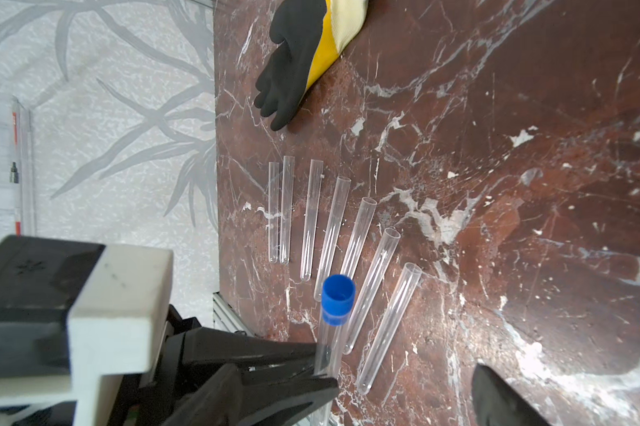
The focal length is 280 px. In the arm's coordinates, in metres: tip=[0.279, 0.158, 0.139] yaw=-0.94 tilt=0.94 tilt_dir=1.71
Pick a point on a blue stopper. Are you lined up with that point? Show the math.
Blue stopper: at (339, 286)
Going straight down, the gripper lands at: (512, 294)
Gap right in the picture ≈ -0.034 m
Gap up in the picture ≈ 0.018 m
Picture right, in the arm's axes = (cos(yaw), sin(yaw)) = (cos(-0.94), sin(-0.94)) = (0.590, -0.808)
Picture up, in the arm's axes = (-sin(yaw), cos(yaw)) = (0.808, 0.590)
Move = gap right × picture right + gap up × picture up = -0.034 × (0.590, -0.808) + 0.018 × (0.808, 0.590) = (-0.006, 0.038) m
Target = tip + move = (0.279, 0.158) + (-0.006, 0.038) = (0.273, 0.196) m
Length of the move = √((-0.006)² + 0.038²) = 0.038 m
Lined up (within 0.02 m)? 0.038 ≥ 0.02, so no
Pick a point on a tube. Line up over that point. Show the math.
Tube: at (314, 177)
Going straight down, the gripper lands at: (512, 294)
Gap right in the picture ≈ -0.234 m
Gap up in the picture ≈ 0.082 m
Picture right, in the arm's axes = (cos(yaw), sin(yaw)) = (cos(-0.94), sin(-0.94)) = (0.590, -0.808)
Picture up, in the arm's axes = (-sin(yaw), cos(yaw)) = (0.808, 0.590)
Move = gap right × picture right + gap up × picture up = -0.234 × (0.590, -0.808) + 0.082 × (0.808, 0.590) = (-0.072, 0.237) m
Target = tip + move = (0.279, 0.158) + (-0.072, 0.237) = (0.207, 0.395) m
Length of the move = √((-0.072)² + 0.237²) = 0.248 m
Lined up before moving (within 0.02 m)? 0.248 ≥ 0.02, so no
